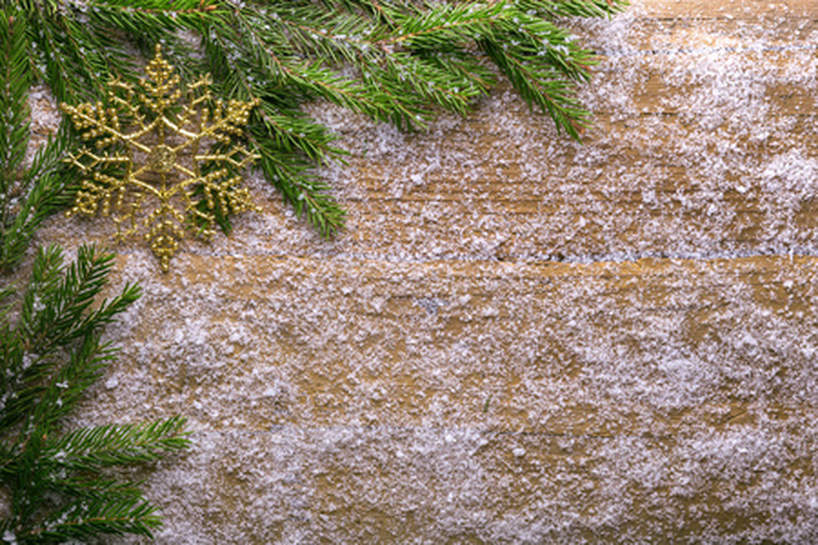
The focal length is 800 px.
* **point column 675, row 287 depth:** 0.38 m
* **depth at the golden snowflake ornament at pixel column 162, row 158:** 0.36 m
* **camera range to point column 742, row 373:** 0.38 m
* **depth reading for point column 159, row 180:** 0.38 m
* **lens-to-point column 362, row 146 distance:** 0.38 m
